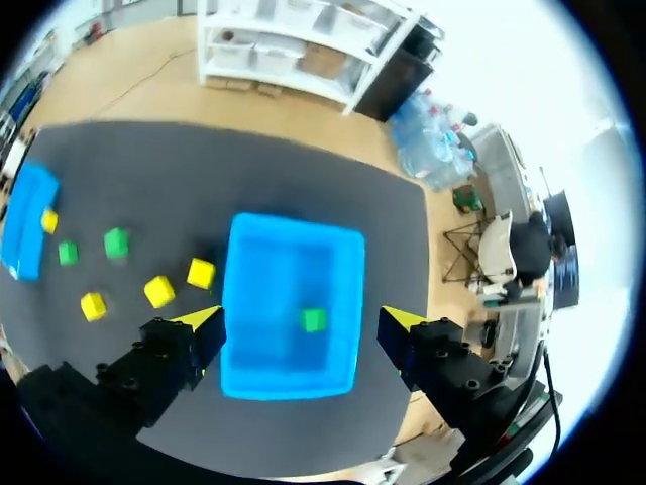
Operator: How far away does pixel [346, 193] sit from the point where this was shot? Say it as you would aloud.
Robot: Thirty-eight centimetres
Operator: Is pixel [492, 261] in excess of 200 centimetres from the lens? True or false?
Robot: False
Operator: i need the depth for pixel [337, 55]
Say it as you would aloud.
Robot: One hundred three centimetres
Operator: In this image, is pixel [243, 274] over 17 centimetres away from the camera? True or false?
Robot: True
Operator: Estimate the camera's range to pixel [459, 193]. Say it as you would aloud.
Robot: One hundred forty-eight centimetres
